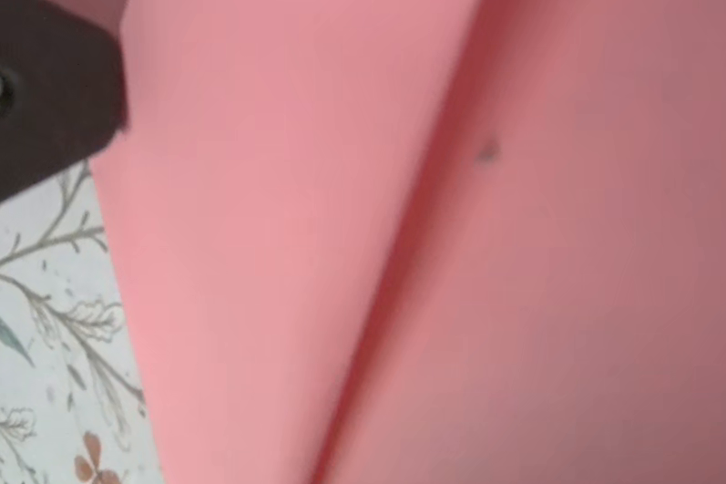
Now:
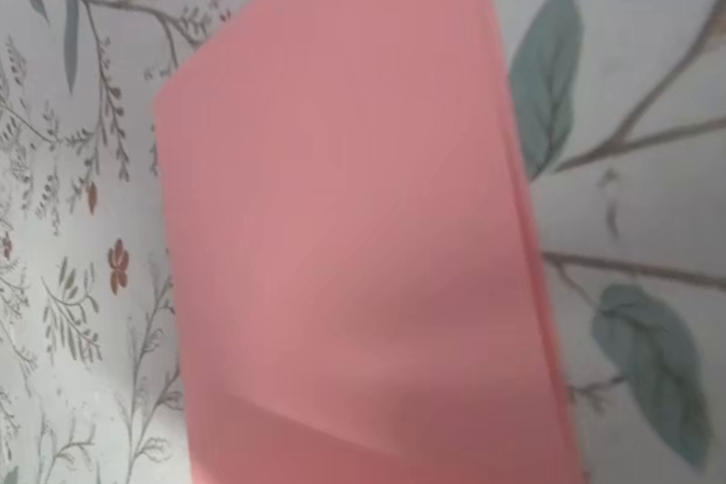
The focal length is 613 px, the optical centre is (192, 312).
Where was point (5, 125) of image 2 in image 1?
out of view
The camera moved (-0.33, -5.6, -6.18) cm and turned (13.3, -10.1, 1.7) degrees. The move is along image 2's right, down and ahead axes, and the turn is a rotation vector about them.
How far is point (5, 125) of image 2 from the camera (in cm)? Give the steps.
Match in image 1: out of view, so can't triangulate
Depth ≈ 31.0 cm
